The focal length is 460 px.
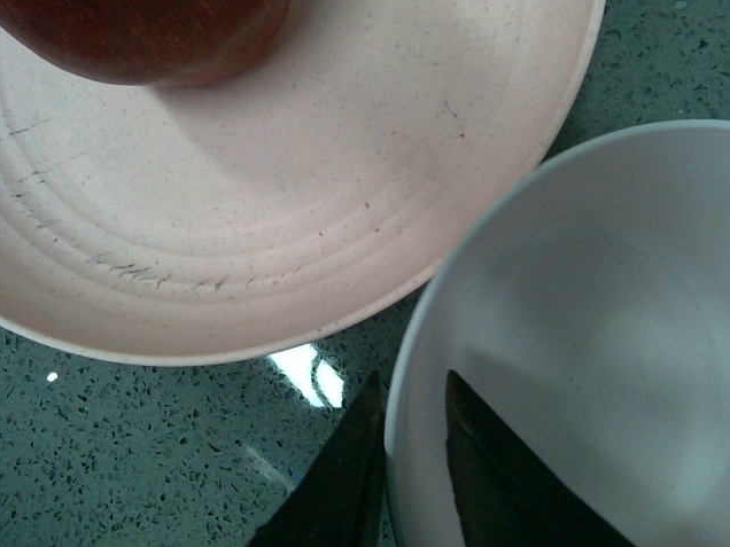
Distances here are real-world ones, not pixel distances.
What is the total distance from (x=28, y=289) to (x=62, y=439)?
5.4 cm

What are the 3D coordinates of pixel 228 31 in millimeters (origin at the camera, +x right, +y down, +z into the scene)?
(-32, -57, 107)

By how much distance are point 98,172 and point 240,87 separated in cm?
5.5

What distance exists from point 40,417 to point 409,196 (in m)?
0.14

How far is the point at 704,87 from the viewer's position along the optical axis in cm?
14.0

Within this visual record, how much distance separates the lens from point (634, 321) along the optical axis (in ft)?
0.43

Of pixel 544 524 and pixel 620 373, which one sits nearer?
pixel 544 524

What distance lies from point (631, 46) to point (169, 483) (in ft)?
0.67

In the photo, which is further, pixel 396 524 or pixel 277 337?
pixel 277 337

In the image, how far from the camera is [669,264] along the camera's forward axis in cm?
12.7

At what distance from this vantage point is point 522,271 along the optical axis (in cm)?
12.9

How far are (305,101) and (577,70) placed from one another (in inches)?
3.16

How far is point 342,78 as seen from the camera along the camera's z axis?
0.485 ft

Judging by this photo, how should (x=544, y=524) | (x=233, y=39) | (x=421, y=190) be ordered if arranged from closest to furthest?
1. (x=544, y=524)
2. (x=233, y=39)
3. (x=421, y=190)

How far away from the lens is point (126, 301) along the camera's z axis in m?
0.14

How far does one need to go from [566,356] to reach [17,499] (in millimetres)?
183

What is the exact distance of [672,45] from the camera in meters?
0.14

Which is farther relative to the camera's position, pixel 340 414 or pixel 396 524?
pixel 340 414

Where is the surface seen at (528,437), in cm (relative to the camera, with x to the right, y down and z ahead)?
(4.7, 4.7, 13.0)

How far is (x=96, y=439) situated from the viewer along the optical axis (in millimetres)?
150

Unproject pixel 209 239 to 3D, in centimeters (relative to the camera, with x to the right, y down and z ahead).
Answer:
(-4.9, -1.1, 14.6)

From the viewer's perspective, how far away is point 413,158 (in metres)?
0.14

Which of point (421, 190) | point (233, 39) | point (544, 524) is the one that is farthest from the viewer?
point (421, 190)
